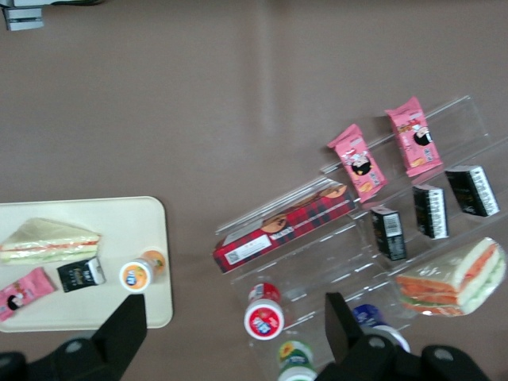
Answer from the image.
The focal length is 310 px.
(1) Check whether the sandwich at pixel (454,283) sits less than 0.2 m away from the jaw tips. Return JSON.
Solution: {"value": false}
